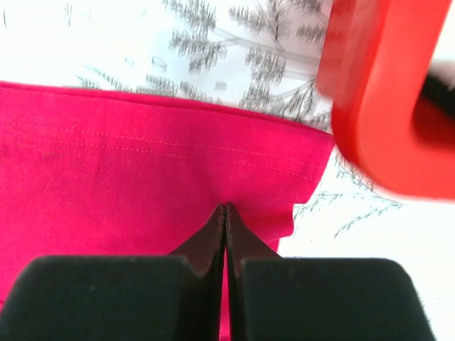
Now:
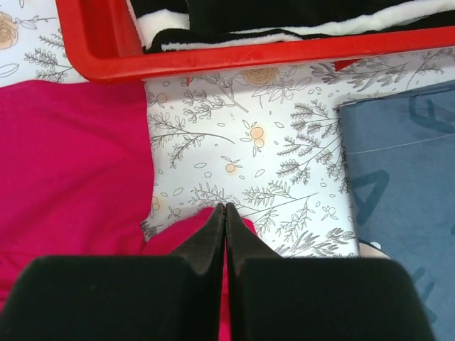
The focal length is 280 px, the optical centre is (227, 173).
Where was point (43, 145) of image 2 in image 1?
[155, 166]
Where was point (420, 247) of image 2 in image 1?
out of view
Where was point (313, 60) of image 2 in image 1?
out of view
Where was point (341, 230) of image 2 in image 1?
out of view
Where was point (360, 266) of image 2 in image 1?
on the gripper
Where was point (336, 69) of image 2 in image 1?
out of view
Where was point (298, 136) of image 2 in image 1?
out of view
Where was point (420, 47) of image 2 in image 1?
out of view
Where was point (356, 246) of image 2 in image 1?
out of view
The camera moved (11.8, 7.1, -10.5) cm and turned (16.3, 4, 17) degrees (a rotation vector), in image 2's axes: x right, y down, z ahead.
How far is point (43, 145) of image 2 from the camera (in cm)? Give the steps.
Same point in image 1: (155, 166)
Lens distortion: small
With the camera's turn undone = (155, 166) rotated by (-16.3, -4, -17) degrees = (144, 273)
Parallax in y = 273 - 145 = 128 px
Pixels from centre = 273 - 173 = 100 px
Depth = (focal length * move down - pixels from centre * move ahead) / parallax = (280 * 7.1 - 100 * (-10.5)) / 128 = (1988 - (-1050)) / 128 = 3038 / 128 = 23.7 cm
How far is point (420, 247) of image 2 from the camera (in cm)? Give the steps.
Same point in image 1: out of view, so can't triangulate
Depth by eye ~ 27.4 cm
